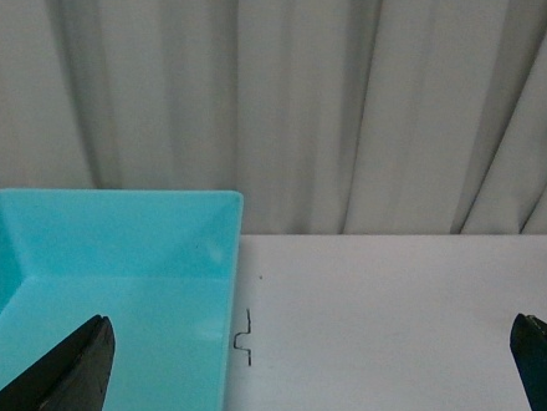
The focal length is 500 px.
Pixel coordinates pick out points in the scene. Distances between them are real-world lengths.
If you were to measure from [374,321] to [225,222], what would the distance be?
175 mm

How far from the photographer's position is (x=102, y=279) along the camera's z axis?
1.698 feet

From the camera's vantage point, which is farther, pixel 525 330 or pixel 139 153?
pixel 139 153

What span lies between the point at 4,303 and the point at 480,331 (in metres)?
0.465

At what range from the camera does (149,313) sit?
477 millimetres

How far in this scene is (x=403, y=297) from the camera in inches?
20.34

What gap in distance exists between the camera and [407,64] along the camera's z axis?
18.79 inches

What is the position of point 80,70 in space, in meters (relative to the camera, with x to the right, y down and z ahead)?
(-0.194, -0.135, 0.493)

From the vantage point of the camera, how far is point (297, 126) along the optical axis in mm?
523

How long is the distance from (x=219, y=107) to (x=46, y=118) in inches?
6.96

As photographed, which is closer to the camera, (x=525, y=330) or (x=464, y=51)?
(x=525, y=330)

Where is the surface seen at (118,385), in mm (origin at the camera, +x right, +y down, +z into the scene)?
(-128, 149, 404)

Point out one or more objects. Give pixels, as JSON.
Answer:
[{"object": "turquoise bin", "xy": [113, 233]}]

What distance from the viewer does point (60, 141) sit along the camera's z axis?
0.515 meters

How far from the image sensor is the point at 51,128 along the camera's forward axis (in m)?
0.507

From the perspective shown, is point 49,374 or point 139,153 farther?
point 139,153

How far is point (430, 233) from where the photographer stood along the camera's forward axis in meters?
0.611

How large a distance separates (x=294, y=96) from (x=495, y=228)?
0.307 meters
